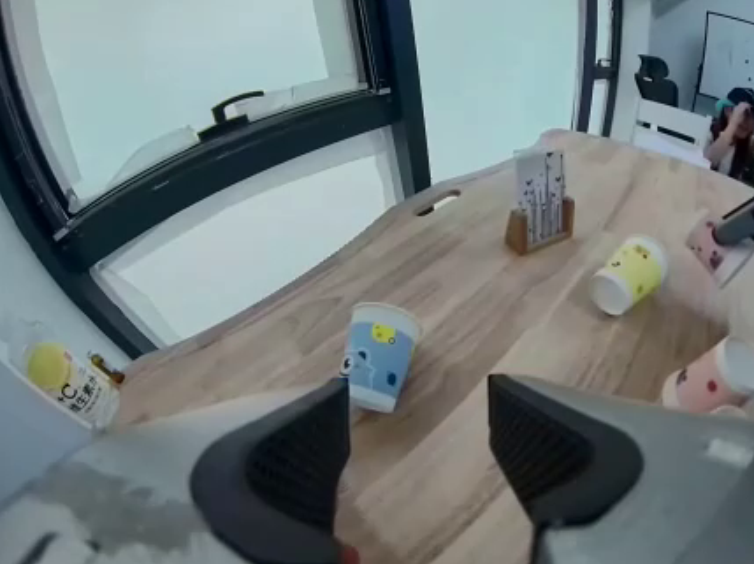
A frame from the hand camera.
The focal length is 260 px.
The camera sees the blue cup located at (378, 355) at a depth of 210 mm.
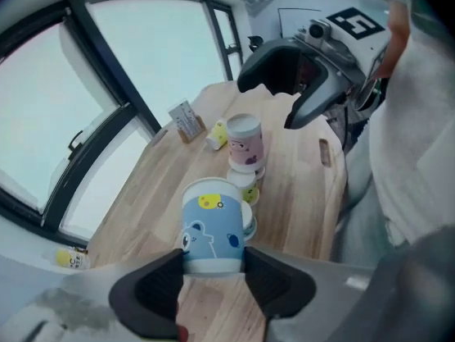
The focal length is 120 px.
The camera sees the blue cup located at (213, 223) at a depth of 93 mm.
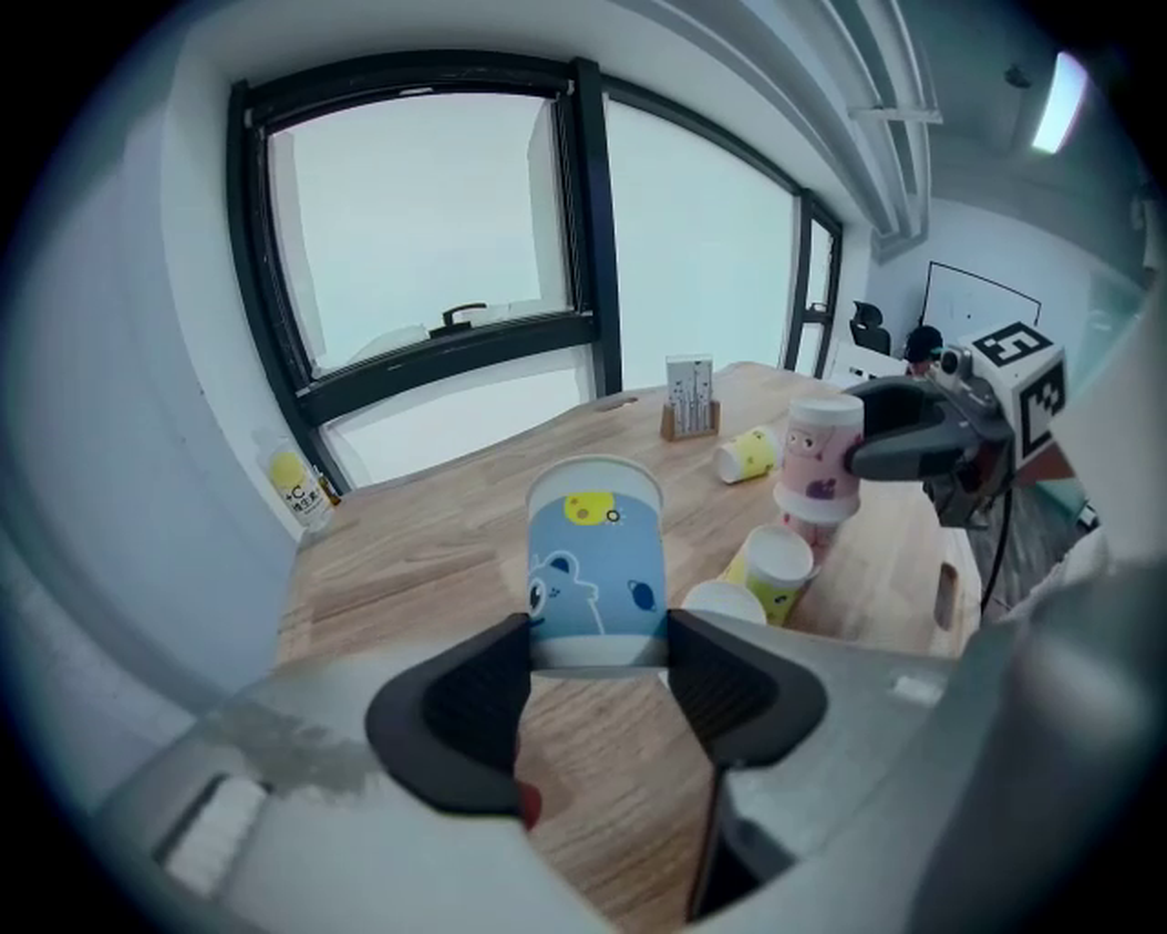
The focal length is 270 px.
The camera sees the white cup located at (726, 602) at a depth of 156 mm.
